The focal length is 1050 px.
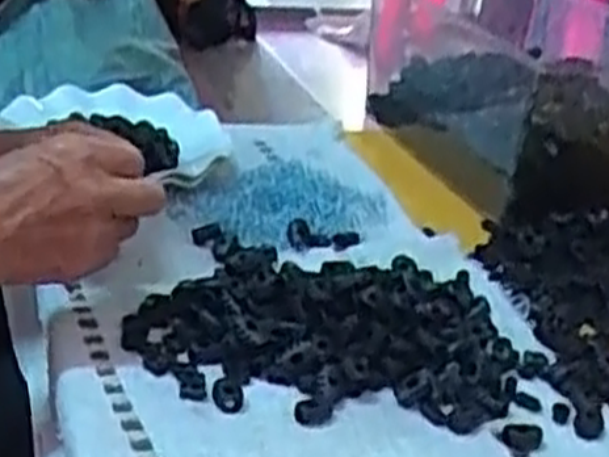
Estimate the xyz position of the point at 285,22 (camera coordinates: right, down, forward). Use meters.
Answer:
(-0.046, -0.496, 2.535)

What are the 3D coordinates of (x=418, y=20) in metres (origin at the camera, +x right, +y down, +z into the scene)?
(0.279, -0.513, 2.605)

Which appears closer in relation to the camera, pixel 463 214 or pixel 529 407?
pixel 529 407

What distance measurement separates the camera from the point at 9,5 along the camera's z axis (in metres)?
1.12

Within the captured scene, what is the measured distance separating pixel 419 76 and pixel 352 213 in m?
0.25

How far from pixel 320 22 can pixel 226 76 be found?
0.927ft

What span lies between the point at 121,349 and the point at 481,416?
0.21 metres

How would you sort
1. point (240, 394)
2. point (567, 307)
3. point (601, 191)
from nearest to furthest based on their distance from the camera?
point (240, 394) < point (567, 307) < point (601, 191)

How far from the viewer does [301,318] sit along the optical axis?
0.62m

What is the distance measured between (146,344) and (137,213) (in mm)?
83

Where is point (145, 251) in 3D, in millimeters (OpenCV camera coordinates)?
(-110, 16, 719)

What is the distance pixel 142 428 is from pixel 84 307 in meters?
0.12

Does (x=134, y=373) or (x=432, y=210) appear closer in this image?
(x=134, y=373)

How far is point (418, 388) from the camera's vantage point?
1.998 ft

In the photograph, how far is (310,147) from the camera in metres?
0.94

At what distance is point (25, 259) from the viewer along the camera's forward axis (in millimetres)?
551

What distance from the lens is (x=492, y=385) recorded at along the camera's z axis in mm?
628

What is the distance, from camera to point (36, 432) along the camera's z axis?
636 mm

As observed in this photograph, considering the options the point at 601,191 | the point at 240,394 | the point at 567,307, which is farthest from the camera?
the point at 601,191

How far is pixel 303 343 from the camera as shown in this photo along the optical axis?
61.4 centimetres

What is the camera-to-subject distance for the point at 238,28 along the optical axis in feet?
8.35

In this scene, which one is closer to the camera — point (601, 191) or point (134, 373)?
point (134, 373)

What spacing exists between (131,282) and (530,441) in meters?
0.27
